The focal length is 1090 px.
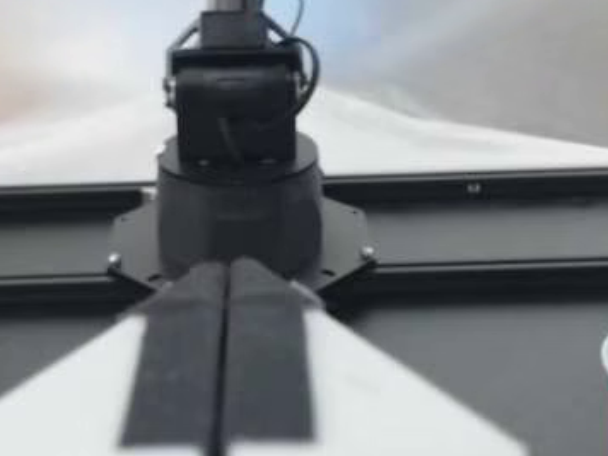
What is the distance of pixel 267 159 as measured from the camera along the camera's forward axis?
0.78 metres

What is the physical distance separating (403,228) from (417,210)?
4.0 cm

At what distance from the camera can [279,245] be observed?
792 millimetres

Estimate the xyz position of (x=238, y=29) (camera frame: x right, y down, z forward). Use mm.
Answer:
(-43, -130, 723)

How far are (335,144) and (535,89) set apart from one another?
18.7 cm

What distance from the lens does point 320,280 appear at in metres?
0.80

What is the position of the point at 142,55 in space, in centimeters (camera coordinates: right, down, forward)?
(-14.6, -15.6, 98.7)

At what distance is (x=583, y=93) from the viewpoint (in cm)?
102.4

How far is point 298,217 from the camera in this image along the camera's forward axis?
79.4 cm

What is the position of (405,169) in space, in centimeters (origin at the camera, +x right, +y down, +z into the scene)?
(9.4, -5.4, 103.0)

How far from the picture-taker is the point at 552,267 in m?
0.84

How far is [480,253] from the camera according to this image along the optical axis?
35.17 inches

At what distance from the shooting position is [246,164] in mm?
778

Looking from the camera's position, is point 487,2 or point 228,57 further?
point 487,2

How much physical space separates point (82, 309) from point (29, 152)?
257 millimetres

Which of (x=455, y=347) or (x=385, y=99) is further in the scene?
(x=385, y=99)

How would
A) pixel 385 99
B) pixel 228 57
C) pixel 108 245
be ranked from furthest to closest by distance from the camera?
pixel 385 99
pixel 108 245
pixel 228 57

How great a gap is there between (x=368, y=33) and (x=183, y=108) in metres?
0.30

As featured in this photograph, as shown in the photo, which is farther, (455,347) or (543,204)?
(543,204)

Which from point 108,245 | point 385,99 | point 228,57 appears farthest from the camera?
point 385,99

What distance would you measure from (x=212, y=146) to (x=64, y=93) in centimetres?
27.7

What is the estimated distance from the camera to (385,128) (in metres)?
1.03

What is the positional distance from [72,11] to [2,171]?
164 millimetres
